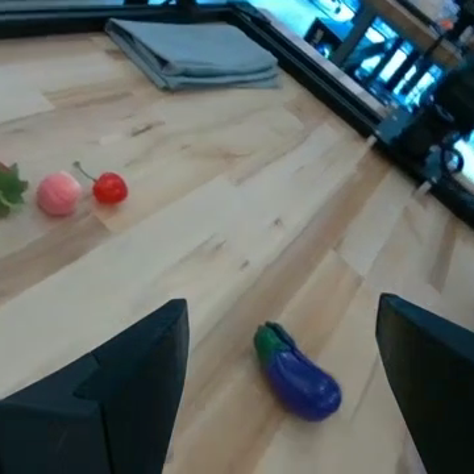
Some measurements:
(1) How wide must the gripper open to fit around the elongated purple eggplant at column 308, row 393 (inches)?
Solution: 1.2
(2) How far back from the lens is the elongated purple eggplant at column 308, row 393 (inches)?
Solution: 10.9
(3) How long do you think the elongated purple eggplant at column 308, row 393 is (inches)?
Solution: 2.8
